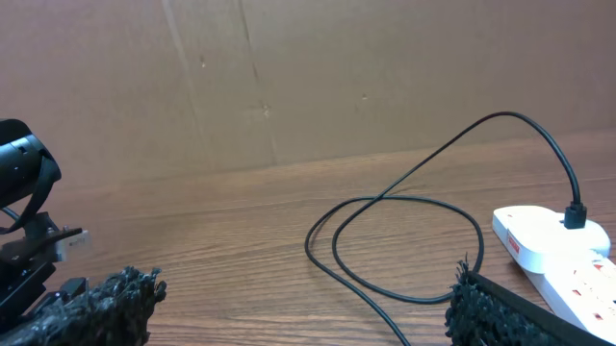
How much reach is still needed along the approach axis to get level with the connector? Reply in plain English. The fingertips would come level with the connector after a forward move of 6.2 inches.
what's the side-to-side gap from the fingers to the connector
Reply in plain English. The side-to-side move that centers the gripper on the connector is 9.0 inches to the right.
